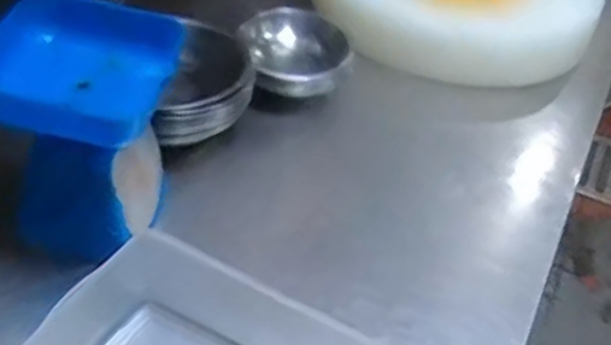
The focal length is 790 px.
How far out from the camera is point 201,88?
0.905 m

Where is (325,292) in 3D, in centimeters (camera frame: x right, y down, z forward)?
(1.9, 11.2, 74.5)

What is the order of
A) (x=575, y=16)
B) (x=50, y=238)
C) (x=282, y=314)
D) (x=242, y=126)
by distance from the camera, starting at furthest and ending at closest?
(x=575, y=16)
(x=242, y=126)
(x=50, y=238)
(x=282, y=314)

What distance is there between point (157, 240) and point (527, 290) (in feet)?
1.269

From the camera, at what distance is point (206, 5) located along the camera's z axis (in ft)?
4.371

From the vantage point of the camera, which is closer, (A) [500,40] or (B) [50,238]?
(B) [50,238]

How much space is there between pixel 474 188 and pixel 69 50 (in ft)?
1.537

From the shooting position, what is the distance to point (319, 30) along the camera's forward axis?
100.3cm

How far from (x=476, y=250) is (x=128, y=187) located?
369 millimetres

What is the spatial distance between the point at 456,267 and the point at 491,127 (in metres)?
0.280

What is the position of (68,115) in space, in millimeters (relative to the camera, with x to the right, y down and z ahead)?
(-197, -47, 650)

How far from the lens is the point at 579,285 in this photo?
5.901 ft

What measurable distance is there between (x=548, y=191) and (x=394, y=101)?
0.694 ft

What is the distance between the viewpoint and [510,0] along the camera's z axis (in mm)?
1167

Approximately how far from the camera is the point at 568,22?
1.147 meters

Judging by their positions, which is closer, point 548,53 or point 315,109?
point 315,109

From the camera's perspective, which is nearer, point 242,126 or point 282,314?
point 282,314

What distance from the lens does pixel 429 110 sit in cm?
98.8

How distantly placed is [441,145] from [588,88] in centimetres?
33.5

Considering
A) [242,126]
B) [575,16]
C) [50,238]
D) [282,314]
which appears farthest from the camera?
[575,16]

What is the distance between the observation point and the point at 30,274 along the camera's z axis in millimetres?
753

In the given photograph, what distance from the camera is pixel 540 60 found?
3.770 ft

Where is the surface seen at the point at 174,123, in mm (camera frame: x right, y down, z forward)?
(-140, -52, 837)
